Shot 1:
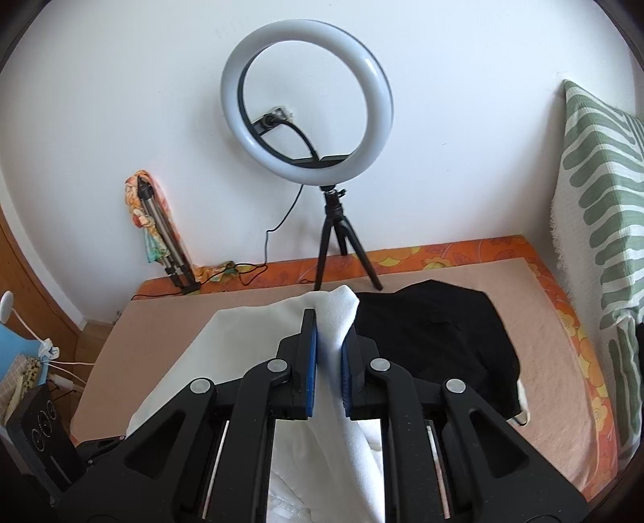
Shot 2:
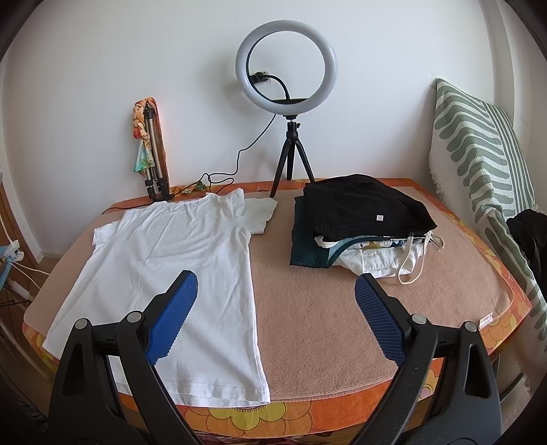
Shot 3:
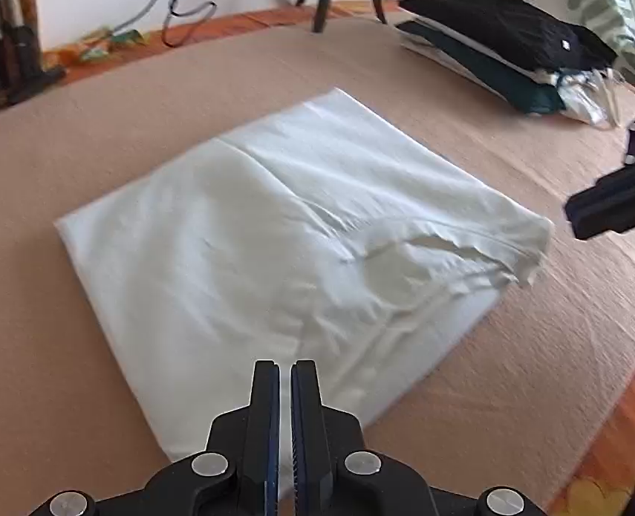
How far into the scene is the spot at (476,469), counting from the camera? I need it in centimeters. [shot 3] 19.0 cm
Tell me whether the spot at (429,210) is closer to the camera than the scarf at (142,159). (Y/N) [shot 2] Y
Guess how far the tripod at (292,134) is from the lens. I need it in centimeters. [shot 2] 52.2 cm
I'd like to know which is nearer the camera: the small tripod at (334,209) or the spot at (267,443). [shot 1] the spot at (267,443)
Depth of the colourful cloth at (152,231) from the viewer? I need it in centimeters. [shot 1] 49.9 cm
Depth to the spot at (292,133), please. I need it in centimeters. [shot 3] 32.3 cm
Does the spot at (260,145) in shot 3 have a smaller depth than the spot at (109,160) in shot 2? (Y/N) Y
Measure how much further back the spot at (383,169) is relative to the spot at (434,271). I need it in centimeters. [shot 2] 38.4 cm
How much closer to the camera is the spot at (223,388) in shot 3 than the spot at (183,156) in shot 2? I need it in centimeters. 43.6 cm
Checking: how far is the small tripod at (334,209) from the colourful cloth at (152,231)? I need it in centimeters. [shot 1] 44.0 cm
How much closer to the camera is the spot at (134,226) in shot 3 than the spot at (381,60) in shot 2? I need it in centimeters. 21.9 cm
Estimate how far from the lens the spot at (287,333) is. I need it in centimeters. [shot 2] 24.1 cm
